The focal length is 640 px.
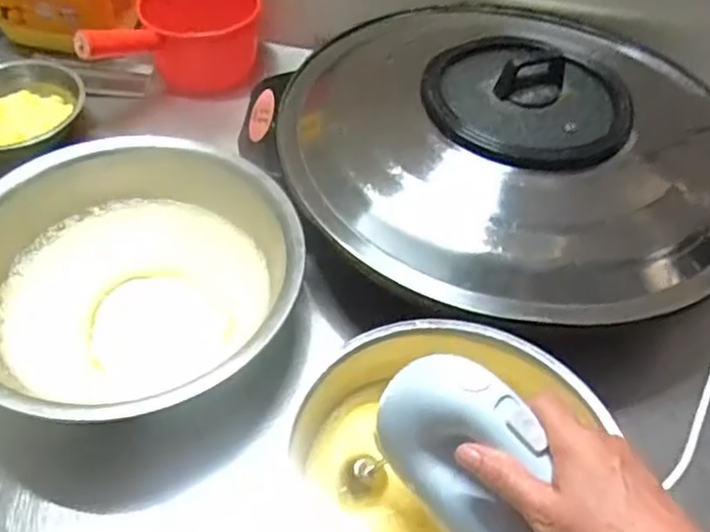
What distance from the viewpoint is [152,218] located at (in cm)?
74.2

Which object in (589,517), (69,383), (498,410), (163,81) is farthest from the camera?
(163,81)

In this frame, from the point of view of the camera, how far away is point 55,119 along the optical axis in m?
0.843

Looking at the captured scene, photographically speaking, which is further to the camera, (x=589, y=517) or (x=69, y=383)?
(x=69, y=383)

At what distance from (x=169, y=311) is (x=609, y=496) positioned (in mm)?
467

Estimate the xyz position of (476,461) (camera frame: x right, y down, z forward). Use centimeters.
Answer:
(7.2, 11.6, 38.1)

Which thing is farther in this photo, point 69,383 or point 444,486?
point 69,383

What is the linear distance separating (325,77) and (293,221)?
0.232m

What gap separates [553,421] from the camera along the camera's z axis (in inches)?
14.89

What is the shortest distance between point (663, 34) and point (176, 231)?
0.702 meters

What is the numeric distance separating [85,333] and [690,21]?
33.41 inches

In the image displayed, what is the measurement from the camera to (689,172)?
2.339ft

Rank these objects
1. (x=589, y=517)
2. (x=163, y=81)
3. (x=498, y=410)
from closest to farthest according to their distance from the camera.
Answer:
(x=589, y=517), (x=498, y=410), (x=163, y=81)

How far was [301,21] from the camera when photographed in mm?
1046

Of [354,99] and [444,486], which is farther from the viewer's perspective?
[354,99]

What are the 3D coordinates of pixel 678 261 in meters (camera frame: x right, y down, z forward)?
(0.344, -0.005, 0.696)

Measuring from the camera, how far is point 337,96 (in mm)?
747

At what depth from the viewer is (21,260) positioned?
2.221ft

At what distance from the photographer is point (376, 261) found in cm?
61.2

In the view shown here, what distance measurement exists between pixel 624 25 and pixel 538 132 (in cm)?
34.9

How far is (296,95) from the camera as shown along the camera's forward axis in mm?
755

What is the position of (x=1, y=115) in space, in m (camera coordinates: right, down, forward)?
(-0.476, -0.203, 0.836)

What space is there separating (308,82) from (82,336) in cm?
39.3
